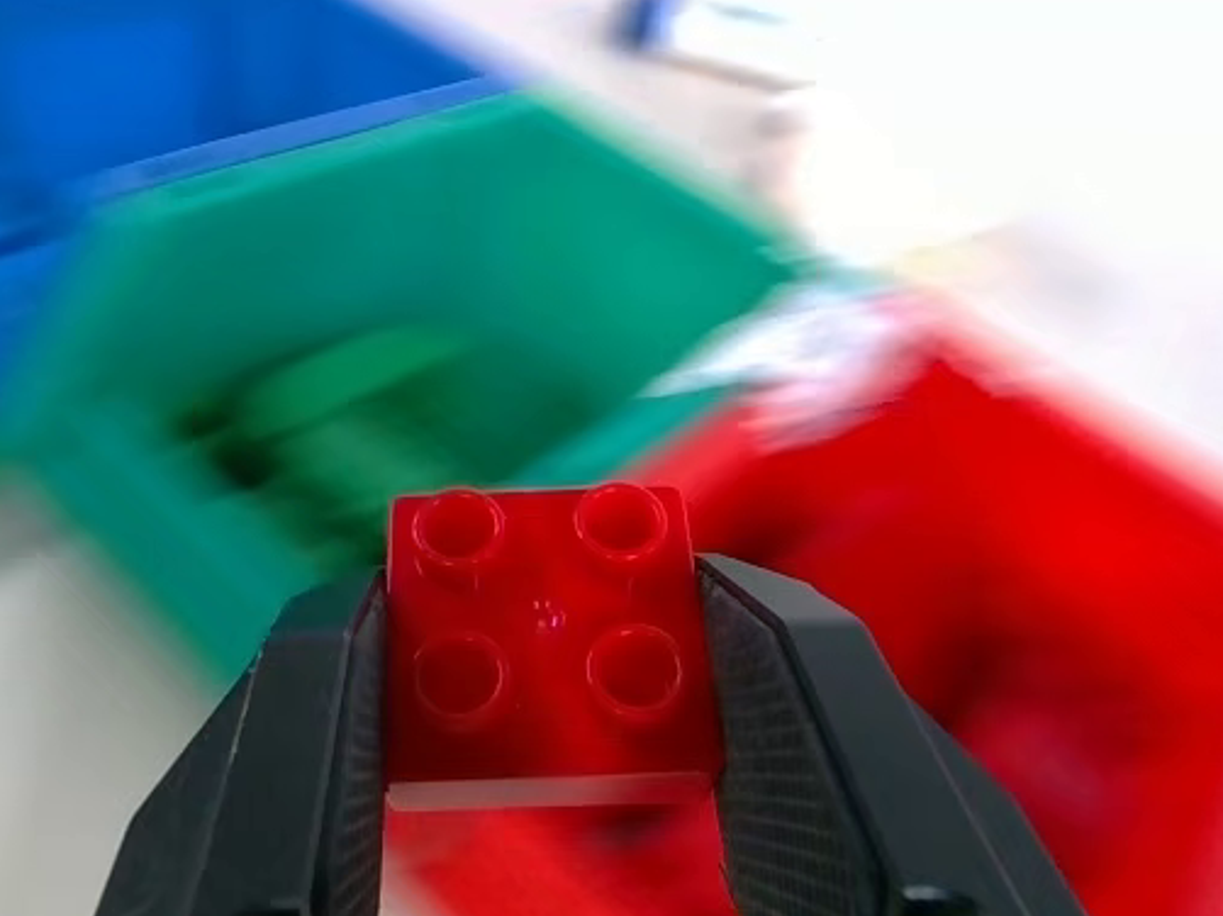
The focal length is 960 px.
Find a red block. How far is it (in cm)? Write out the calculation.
Position in the image: (544, 622)
Endpoints: (541, 494), (555, 803)
Size in pixels = √((555 − 541)² + (803 − 494)²) = 309 px
True size ≈ 3.0 cm
Depth = focal length × true size ÷ size in pixels = 960 × 3.0 ÷ 309 = 9.3 cm
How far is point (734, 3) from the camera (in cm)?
53.8
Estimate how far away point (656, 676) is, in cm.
8.9
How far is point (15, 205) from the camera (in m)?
0.296
